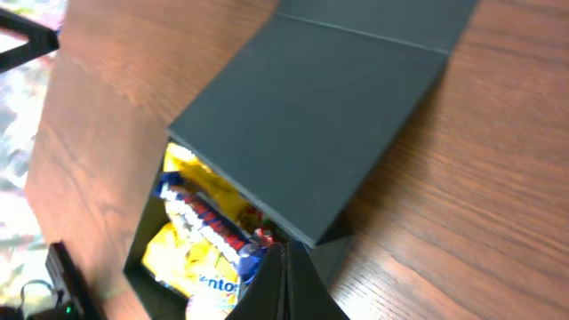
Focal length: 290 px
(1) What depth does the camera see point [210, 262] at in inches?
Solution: 10.1 inches
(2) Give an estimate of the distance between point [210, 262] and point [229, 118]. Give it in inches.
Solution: 5.3 inches
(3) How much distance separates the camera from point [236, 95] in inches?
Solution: 11.7 inches
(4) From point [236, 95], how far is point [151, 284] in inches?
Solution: 9.6 inches
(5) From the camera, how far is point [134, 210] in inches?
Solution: 19.1 inches
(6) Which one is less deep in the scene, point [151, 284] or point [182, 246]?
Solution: point [182, 246]
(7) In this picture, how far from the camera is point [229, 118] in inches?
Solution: 11.2 inches
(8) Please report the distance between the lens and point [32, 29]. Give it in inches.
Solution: 8.4 inches
